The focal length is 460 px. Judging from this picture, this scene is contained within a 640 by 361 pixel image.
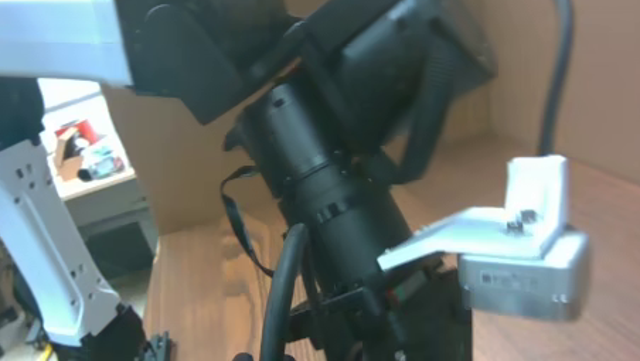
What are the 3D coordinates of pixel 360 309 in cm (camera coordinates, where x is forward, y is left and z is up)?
(19.7, -1.7, -5.5)

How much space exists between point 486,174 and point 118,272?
7.454 ft

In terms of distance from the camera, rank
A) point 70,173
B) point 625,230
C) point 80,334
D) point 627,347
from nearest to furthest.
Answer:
point 80,334
point 627,347
point 625,230
point 70,173

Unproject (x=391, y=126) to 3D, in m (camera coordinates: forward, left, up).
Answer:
(0.219, -0.032, 0.024)

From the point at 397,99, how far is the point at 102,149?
6.707 feet

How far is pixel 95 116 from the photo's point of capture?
2.240 meters

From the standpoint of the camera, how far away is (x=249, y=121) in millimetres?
233

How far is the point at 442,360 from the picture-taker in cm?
20.8

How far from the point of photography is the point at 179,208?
99.6 cm

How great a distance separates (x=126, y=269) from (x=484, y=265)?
267.3 centimetres

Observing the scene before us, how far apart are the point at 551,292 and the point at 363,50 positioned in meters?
0.122

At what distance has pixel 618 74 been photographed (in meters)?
0.726

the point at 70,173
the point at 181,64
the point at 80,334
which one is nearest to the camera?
the point at 181,64

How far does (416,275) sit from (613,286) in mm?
463

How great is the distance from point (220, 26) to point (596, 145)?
77.3 cm

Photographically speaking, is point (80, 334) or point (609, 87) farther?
point (609, 87)

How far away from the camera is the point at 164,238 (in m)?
0.985

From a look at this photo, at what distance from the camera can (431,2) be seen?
7.49 inches

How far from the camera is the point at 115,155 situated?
1.939 m

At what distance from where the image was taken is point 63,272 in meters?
0.387

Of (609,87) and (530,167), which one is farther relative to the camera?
(609,87)

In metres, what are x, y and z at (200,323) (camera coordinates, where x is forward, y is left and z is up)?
(0.670, 0.182, -0.217)

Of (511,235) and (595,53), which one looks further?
(595,53)
